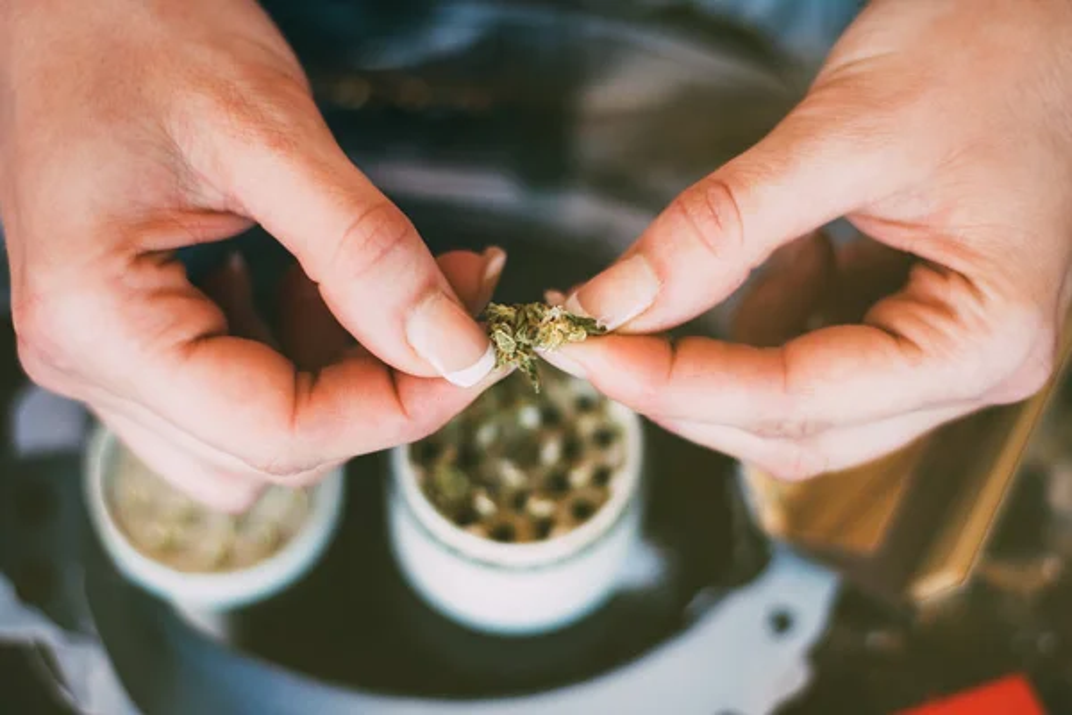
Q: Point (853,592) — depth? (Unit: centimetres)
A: About 34.6 cm
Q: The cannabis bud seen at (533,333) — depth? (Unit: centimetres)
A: About 27.4 cm
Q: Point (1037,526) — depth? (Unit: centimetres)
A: About 36.4 cm
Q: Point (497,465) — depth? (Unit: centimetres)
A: About 32.8 cm
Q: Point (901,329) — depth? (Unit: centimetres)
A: About 27.2 cm
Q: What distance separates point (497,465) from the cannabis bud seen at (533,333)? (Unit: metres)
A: About 0.062 m
